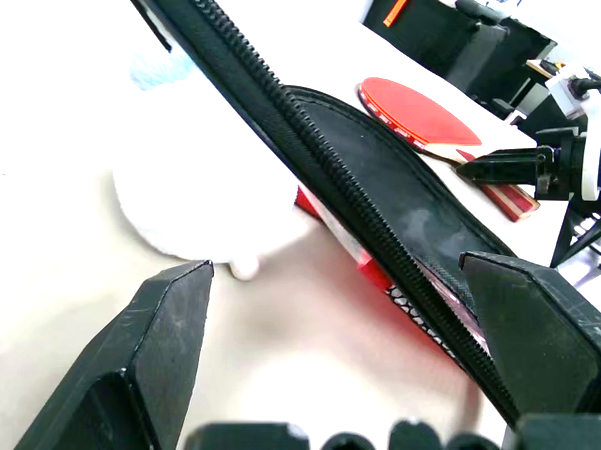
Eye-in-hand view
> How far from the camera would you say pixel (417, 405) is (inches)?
5.6 inches
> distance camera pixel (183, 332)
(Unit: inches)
3.1 inches
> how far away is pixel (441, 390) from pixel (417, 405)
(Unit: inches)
0.6 inches
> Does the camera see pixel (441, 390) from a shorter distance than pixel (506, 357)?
no
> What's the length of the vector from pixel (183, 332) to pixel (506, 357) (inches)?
2.8 inches
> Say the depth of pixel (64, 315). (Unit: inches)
4.5 inches
